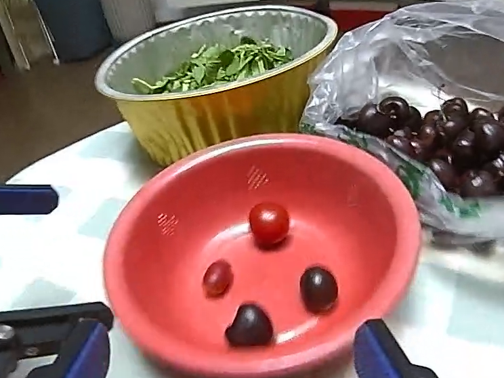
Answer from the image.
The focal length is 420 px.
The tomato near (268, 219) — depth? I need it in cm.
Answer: 29.7 centimetres.
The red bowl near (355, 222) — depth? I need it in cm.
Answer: 27.9 centimetres.
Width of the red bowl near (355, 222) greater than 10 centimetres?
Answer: Yep.
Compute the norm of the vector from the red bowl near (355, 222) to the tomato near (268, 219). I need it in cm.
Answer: 6.2 centimetres.
